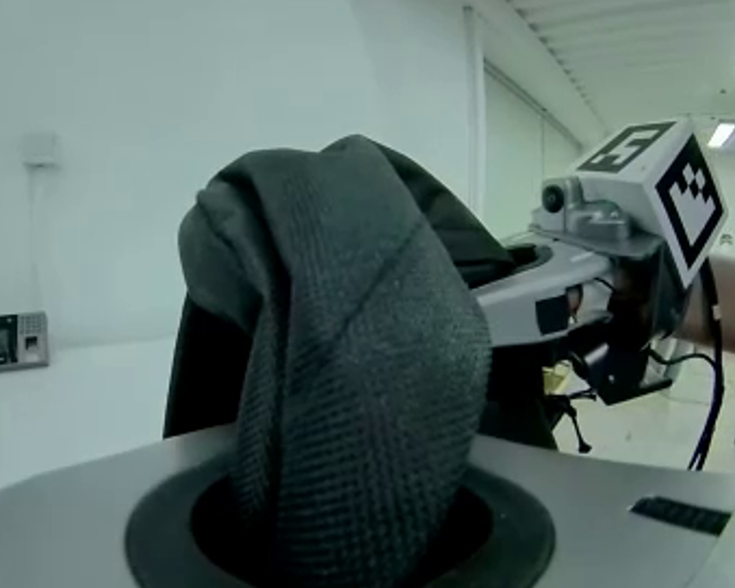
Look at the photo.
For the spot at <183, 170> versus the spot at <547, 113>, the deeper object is the spot at <547, 113>.
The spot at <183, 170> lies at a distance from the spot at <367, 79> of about 87 centimetres.
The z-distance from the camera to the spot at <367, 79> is 121 centimetres.
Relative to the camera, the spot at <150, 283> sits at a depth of 83 centimetres.
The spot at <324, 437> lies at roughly 7 centimetres from the camera.
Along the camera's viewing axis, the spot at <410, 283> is 8 centimetres out.
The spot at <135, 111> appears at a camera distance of 69 centimetres.
